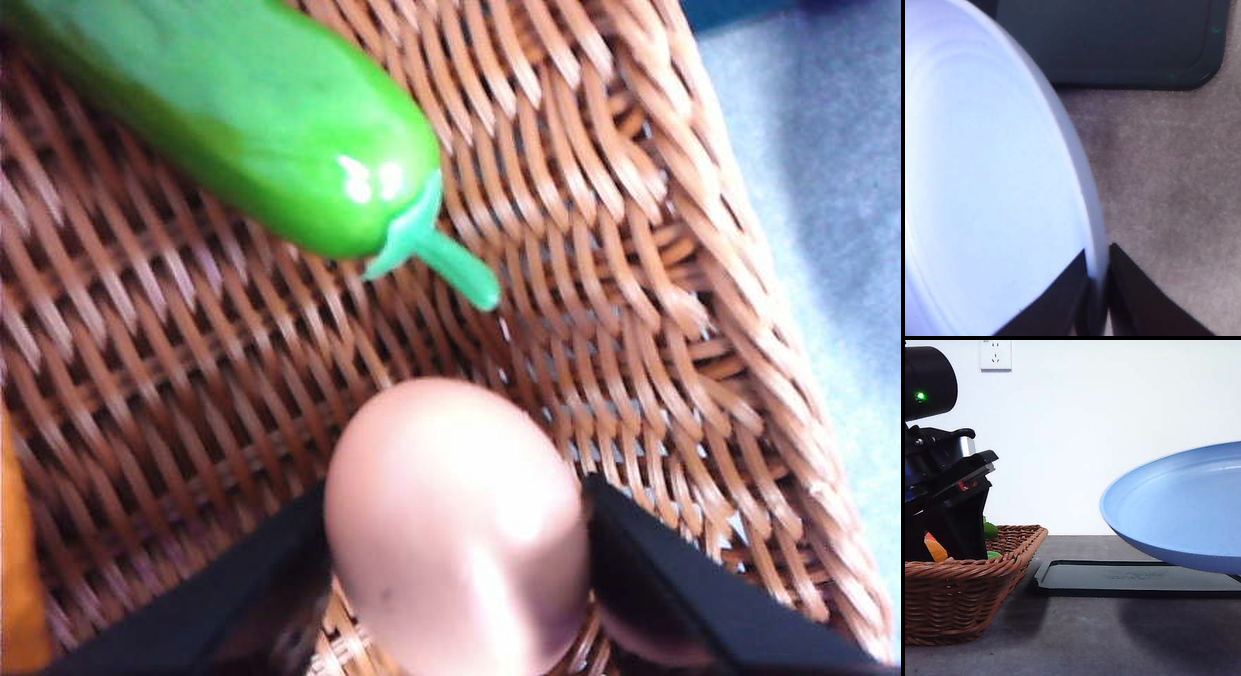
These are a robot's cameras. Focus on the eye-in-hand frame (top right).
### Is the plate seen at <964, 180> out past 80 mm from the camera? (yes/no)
Yes.

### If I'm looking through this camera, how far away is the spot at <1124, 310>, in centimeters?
8.1 cm.

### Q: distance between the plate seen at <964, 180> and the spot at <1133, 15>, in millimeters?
179 mm.

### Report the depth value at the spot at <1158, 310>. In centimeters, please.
7.7 cm.

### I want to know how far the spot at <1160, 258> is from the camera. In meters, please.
0.232 m.

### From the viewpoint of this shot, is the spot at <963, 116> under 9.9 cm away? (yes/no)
No.

